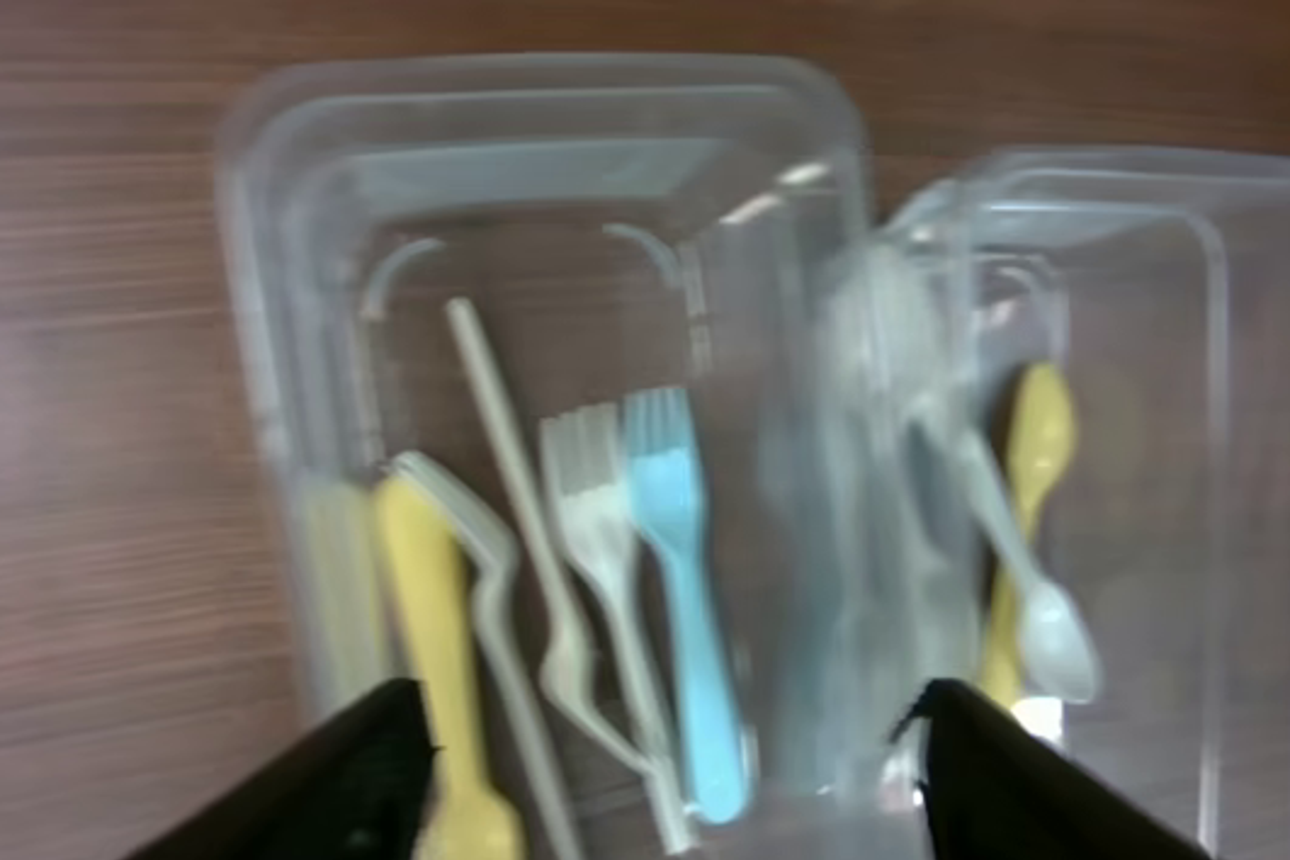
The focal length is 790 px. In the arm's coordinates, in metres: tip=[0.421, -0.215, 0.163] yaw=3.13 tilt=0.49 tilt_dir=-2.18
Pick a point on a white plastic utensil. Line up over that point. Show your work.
White plastic utensil: at (579, 460)
Spot straight below the gripper: (527, 511)
Offset right in the picture ≈ 0.017 m
Offset up in the picture ≈ 0.016 m
Picture right, in the arm's axes = (cos(yaw), sin(yaw)) = (cos(3.13), sin(3.13)) = (-1.000, 0.012)
Picture up, in the arm's axes = (-sin(yaw), cos(yaw)) = (-0.012, -1.000)
Move = offset right × picture right + offset up × picture up = 0.017 × (-1.000, 0.012) + 0.016 × (-0.012, -1.000) = (-0.017, -0.016) m
New position = tip + move = (0.421, -0.215) + (-0.017, -0.016) = (0.404, -0.231) m
Length of the move = √((-0.017)² + (-0.016)²) = 0.023 m
Already lined up (within 0.02 m)? 0.023 ≥ 0.02, so no
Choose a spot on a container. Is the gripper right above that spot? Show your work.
Container: at (613, 193)
Spot straight below the gripper: (527, 511)
Offset right in the picture ≈ 0.028 m
Offset up in the picture ≈ 0.105 m
Picture right, in the arm's axes = (cos(yaw), sin(yaw)) = (cos(3.13), sin(3.13)) = (-1.000, 0.012)
Picture up, in the arm's axes = (-sin(yaw), cos(yaw)) = (-0.012, -1.000)
Move = offset right × picture right + offset up × picture up = 0.028 × (-1.000, 0.012) + 0.105 × (-0.012, -1.000) = (-0.029, -0.105) m
New position = tip + move = (0.421, -0.215) + (-0.029, -0.105) = (0.392, -0.320) m
Length of the move = √((-0.029)² + (-0.105)²) = 0.109 m
Lined up (within 0.02 m)? 0.109 ≥ 0.02, so no
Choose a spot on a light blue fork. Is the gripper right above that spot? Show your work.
Light blue fork: at (662, 436)
Spot straight below the gripper: (527, 511)
Offset right in the picture ≈ 0.046 m
Offset up in the picture ≈ 0.025 m
Picture right, in the arm's axes = (cos(yaw), sin(yaw)) = (cos(3.13), sin(3.13)) = (-1.000, 0.012)
Picture up, in the arm's axes = (-sin(yaw), cos(yaw)) = (-0.012, -1.000)
Move = offset right × picture right + offset up × picture up = 0.046 × (-1.000, 0.012) + 0.025 × (-0.012, -1.000) = (-0.046, -0.024) m
New position = tip + move = (0.421, -0.215) + (-0.046, -0.024) = (0.375, -0.239) m
Length of the move = √((-0.046)² + (-0.024)²) = 0.052 m
Lined up (within 0.02 m)? 0.052 ≥ 0.02, so no
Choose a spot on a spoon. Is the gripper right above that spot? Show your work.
Spoon: at (1055, 645)
Spot straight below the gripper: (527, 511)
Offset right in the picture ≈ 0.204 m
Offset up in the picture ≈ -0.058 m
Picture right, in the arm's axes = (cos(yaw), sin(yaw)) = (cos(3.13), sin(3.13)) = (-1.000, 0.012)
Picture up, in the arm's axes = (-sin(yaw), cos(yaw)) = (-0.012, -1.000)
Move = offset right × picture right + offset up × picture up = 0.204 × (-1.000, 0.012) + (-0.058) × (-0.012, -1.000) = (-0.203, 0.060) m
New position = tip + move = (0.421, -0.215) + (-0.203, 0.060) = (0.218, -0.155) m
Length of the move = √((-0.203)² + 0.060²) = 0.212 m
Lined up (within 0.02 m)? 0.212 ≥ 0.02, so no
